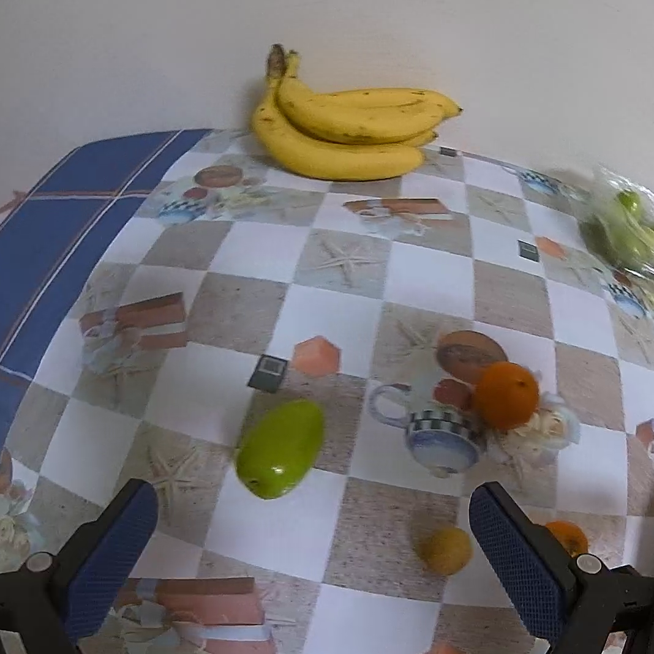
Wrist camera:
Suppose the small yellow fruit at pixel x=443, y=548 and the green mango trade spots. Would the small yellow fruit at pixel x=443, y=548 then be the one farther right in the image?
No.
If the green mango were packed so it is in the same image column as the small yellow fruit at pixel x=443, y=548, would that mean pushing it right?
Yes.
